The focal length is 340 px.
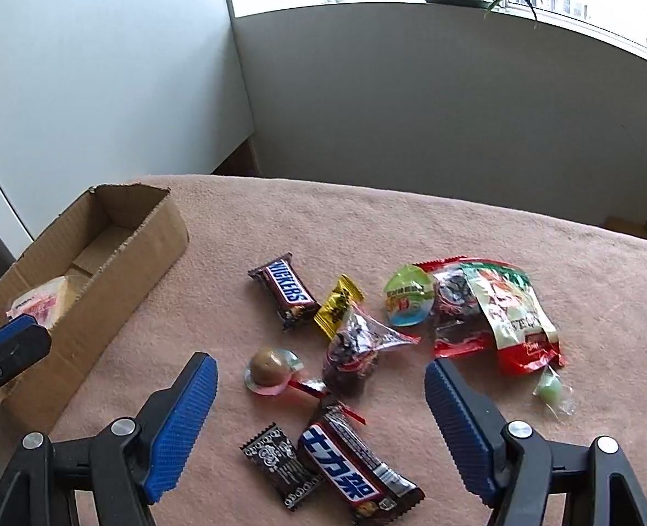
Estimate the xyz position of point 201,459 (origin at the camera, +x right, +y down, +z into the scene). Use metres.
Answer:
(-0.077, 0.124, 0.178)

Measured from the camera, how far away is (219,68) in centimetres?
63.8

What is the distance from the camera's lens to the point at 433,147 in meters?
0.712

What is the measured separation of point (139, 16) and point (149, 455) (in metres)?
0.633

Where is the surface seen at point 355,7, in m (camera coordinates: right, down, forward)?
(0.067, -0.518, 0.542)

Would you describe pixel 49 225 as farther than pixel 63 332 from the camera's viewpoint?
Yes

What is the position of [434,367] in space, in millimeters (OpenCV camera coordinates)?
(36, 34, 102)

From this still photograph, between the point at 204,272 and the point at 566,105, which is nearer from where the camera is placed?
the point at 204,272

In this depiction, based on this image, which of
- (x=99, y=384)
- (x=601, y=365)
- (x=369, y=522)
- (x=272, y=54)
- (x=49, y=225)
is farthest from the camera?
(x=272, y=54)

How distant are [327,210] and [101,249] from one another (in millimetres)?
270

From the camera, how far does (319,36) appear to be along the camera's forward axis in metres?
0.609

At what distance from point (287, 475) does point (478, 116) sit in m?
0.722

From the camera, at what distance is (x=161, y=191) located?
297mm

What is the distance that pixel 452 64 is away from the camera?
1.857 feet

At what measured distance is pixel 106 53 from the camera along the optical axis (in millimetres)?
368

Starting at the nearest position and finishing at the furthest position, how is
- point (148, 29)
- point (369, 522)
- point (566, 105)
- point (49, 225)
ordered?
point (369, 522), point (49, 225), point (148, 29), point (566, 105)

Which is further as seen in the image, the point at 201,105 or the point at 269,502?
the point at 201,105

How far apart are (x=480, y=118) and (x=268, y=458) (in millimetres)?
721

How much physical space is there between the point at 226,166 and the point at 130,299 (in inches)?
25.90

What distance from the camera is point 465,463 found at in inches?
2.83

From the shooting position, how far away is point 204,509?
6.07 inches

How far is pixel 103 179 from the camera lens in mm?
436

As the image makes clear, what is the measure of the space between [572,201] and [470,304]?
702 millimetres
